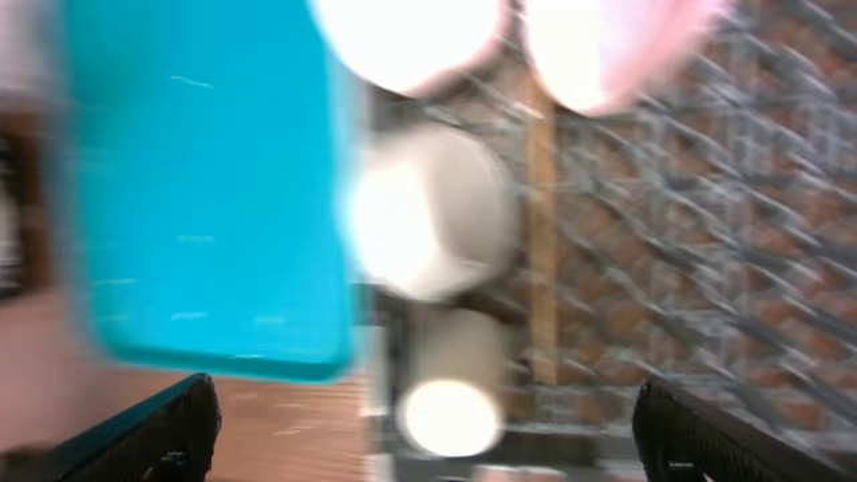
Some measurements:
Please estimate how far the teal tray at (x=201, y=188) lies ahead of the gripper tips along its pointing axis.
Approx. 317 mm.
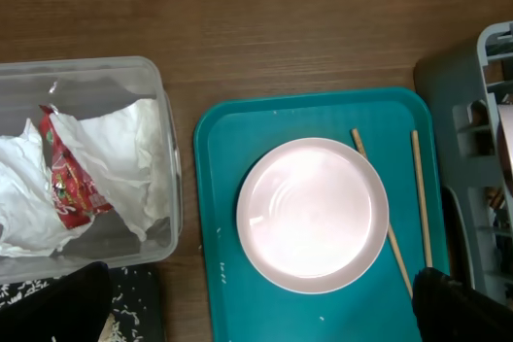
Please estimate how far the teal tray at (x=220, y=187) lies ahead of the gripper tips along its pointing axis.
Approx. 266 mm.
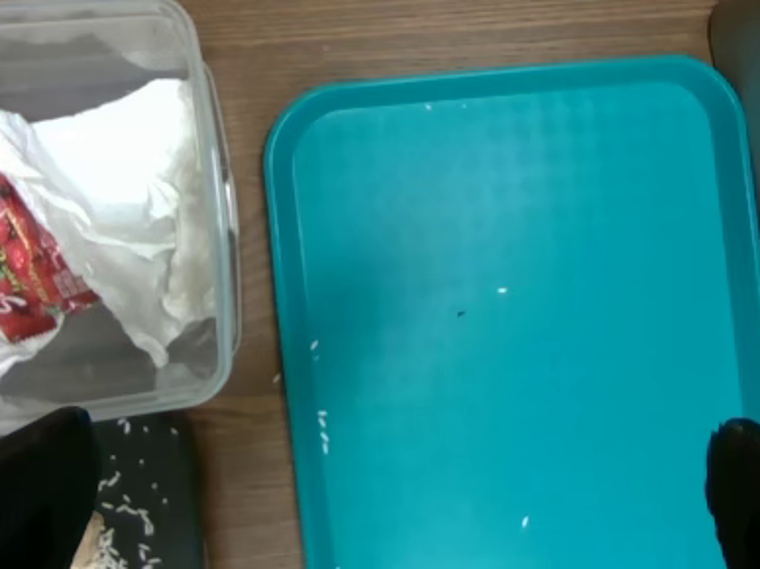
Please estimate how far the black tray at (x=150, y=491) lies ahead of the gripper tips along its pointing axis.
Approx. 186 mm.
